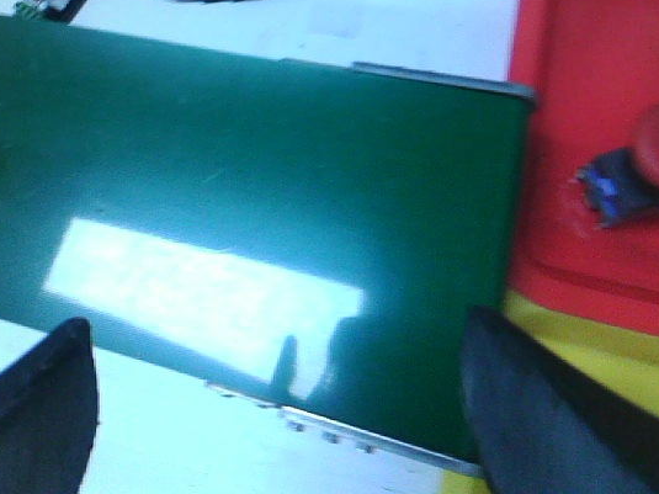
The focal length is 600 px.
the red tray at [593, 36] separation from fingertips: 11 inches
